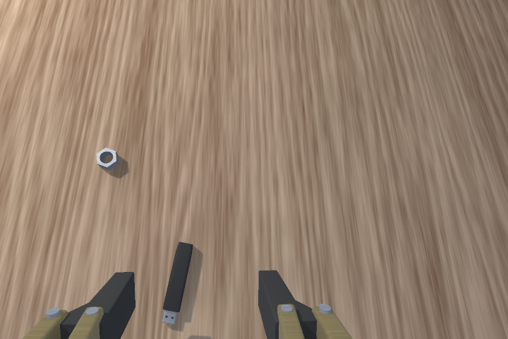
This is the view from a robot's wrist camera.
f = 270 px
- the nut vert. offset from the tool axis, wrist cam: up by 6.8 centimetres
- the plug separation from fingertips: 2.8 centimetres
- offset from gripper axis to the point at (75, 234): left by 8.1 centimetres, up by 1.8 centimetres
